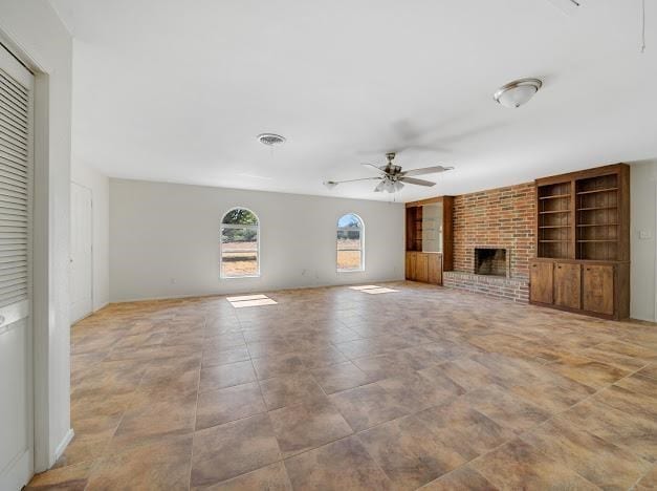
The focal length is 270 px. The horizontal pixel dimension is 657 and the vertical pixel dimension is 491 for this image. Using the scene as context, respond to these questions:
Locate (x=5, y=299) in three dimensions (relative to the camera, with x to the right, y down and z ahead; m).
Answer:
(-1.48, 0.25, 1.23)

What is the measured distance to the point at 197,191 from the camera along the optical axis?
603cm

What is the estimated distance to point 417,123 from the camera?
2.79 metres

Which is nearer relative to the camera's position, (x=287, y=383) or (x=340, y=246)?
(x=287, y=383)

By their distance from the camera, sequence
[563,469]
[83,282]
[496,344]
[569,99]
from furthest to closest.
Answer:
[83,282]
[496,344]
[569,99]
[563,469]

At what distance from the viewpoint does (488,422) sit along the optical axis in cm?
182

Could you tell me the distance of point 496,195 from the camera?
6.35 m

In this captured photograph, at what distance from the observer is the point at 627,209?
431 centimetres

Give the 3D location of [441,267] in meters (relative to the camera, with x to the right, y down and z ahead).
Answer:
(3.11, 0.59, 7.35)

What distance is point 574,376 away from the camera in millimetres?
2443

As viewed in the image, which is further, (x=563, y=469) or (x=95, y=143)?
(x=95, y=143)

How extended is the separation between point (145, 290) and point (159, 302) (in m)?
0.54

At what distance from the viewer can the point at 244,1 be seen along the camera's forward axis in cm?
140

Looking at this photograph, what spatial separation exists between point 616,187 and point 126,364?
721 cm

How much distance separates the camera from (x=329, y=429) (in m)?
1.75

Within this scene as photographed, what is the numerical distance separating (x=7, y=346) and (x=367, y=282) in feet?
23.8

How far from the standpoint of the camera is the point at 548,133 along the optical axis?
3.07 m

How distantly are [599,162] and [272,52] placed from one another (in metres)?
5.20

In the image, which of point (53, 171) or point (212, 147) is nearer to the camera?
point (53, 171)

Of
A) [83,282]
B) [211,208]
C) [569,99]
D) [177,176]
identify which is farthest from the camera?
[211,208]

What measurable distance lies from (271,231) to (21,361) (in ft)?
18.0

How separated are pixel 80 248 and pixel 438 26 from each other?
5.56 meters

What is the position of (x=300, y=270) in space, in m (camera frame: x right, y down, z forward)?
(-0.75, 0.65, 7.12)
